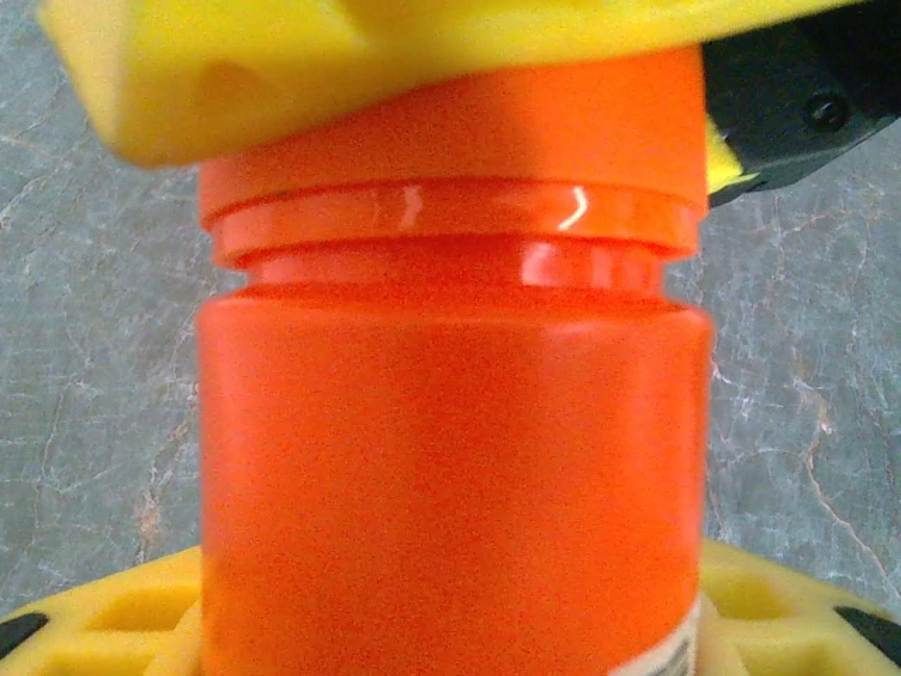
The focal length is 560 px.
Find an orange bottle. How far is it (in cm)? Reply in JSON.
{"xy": [455, 373], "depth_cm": 4.6}
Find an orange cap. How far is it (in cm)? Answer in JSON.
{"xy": [586, 148], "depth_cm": 4.8}
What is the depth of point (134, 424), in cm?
27.7
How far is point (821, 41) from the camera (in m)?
0.077
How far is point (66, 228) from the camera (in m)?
0.324
